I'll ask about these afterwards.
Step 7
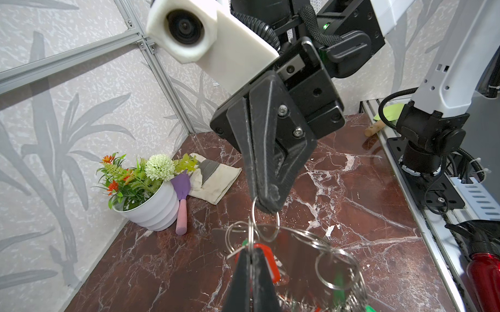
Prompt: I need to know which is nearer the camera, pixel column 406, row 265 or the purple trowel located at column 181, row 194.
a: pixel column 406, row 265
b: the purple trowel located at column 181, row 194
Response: a

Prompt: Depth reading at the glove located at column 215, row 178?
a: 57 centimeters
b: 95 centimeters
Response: a

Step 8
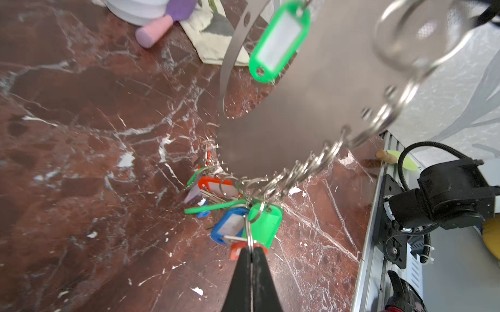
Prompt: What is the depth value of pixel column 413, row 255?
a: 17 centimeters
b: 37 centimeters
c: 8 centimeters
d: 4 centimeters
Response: b

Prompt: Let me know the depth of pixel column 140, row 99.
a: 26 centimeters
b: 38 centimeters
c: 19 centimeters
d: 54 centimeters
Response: a

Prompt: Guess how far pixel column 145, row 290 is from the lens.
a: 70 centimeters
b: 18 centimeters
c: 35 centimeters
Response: b

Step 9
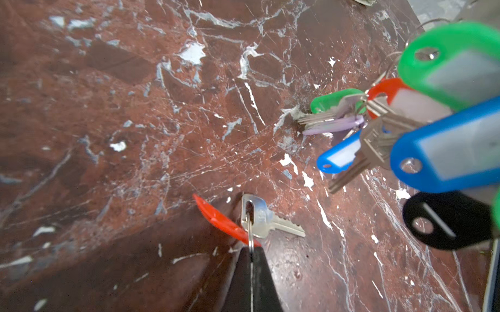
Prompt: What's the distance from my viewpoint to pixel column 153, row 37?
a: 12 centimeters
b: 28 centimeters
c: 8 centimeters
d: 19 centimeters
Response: a

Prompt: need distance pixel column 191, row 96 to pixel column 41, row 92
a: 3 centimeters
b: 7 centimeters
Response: b

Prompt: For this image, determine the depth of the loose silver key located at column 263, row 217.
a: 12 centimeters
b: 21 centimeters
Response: a

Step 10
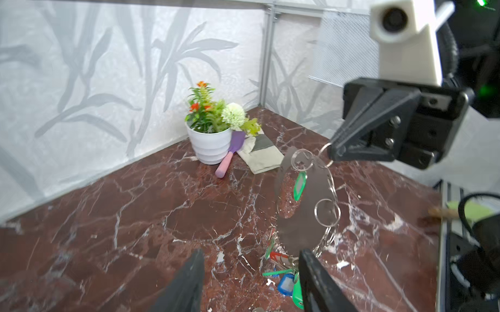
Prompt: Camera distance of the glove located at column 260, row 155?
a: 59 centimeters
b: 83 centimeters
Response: a

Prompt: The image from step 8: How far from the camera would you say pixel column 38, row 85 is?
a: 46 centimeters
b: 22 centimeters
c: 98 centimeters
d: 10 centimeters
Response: b

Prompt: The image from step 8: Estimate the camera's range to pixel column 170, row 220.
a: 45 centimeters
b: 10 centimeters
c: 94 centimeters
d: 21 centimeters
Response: d

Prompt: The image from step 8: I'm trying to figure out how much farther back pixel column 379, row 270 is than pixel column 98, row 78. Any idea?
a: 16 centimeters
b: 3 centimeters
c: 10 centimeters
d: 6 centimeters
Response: d

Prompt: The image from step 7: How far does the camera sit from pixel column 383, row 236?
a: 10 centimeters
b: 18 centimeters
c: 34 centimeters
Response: c

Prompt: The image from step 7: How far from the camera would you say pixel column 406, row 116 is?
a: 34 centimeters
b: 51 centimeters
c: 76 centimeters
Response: a

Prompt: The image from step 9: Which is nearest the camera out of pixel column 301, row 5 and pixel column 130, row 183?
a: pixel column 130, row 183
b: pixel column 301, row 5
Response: a

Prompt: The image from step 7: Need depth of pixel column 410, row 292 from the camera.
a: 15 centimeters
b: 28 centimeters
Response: b

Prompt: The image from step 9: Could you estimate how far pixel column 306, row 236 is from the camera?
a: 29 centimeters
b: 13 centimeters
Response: b

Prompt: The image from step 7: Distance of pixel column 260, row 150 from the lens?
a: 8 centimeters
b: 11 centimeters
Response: b

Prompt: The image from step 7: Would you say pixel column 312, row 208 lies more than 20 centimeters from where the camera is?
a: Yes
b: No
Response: a

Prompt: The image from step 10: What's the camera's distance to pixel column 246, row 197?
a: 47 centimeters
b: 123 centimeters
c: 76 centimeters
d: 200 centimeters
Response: a

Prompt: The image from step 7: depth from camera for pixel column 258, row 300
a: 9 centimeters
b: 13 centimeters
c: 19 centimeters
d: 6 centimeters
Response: d

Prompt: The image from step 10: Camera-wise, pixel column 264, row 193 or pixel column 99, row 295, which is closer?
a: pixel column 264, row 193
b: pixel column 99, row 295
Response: b

